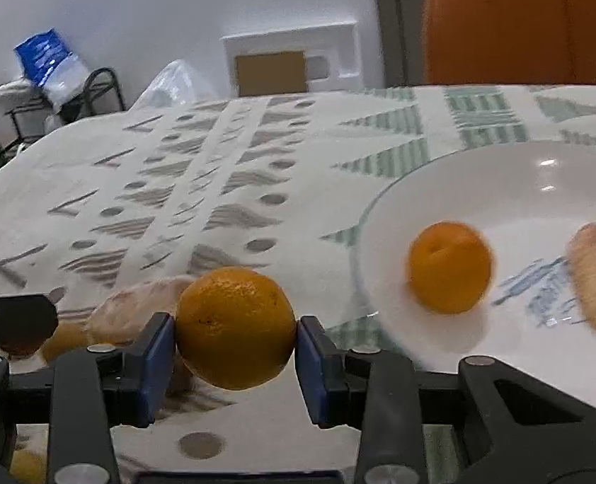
Does pixel (384, 77) appear deeper in the image than pixel (1, 440)?
Answer: yes
Does pixel (338, 18) appear deeper in the image than pixel (8, 146)?
Answer: no
Estimate the camera's range to pixel (327, 42). Answer in m.
Answer: 1.64 meters
Give me the direct distance from pixel (96, 26) to pixel (384, 77). Answer in m.
Answer: 1.08 meters
From the camera, how far is pixel (39, 35)? Answer in m.
Answer: 1.70 meters
In three-dimensional space, how far apart are pixel (338, 18) and pixel (8, 146)? Answer in m.
Answer: 1.51 meters
How far does the camera sit from pixel (96, 26)? Answer in m.
Answer: 1.76 meters
